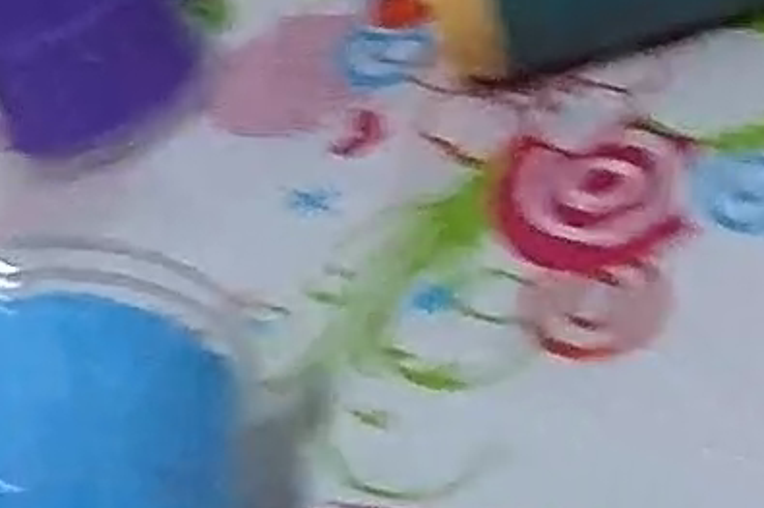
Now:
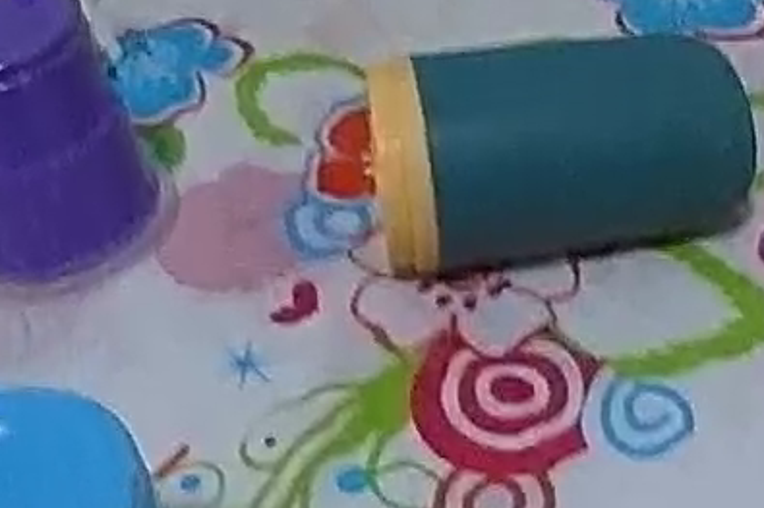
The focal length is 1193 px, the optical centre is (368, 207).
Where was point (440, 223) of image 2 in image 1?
[504, 19]
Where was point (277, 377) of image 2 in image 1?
[344, 207]
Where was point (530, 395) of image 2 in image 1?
[624, 185]
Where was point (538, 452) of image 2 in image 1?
[639, 243]
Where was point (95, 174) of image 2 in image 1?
[132, 36]
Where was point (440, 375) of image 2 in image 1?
[522, 179]
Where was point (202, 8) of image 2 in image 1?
out of view
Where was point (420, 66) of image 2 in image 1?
out of view
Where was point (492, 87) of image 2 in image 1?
out of view
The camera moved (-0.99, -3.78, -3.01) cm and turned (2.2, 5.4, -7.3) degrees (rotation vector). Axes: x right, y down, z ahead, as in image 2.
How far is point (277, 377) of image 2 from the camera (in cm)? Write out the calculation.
In image 1: (344, 207)
Lens distortion: small
With the camera's turn undone = (344, 207) rotated by (-2.2, -5.4, 7.3) degrees = (228, 243)
Disparity in y = 243 − 377 = -134 px
Pixels from centre = 243 − 207 = 36 px
Depth = (focal length × move down − pixels from centre × move ahead) ÷ disparity = (1193 × (-3.78) − 36 × (-3.01)) ÷ (-134) = (-4509.54 − (-108.36)) ÷ (-134) = -4401.18 ÷ (-134) = 32.8 cm
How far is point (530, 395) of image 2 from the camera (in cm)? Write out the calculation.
In image 1: (624, 185)
Lens distortion: small
With the camera's turn undone = (624, 185) rotated by (-2.2, -5.4, 7.3) degrees = (507, 256)
Disparity in y = 256 − 395 = -139 px
Pixels from centre = 256 − 207 = 49 px
Depth = (focal length × move down − pixels from centre × move ahead) ÷ disparity = (1193 × (-3.78) − 49 × (-3.01)) ÷ (-139) = (-4509.54 − (-147.49)) ÷ (-139) = -4362.05 ÷ (-139) = 31.4 cm
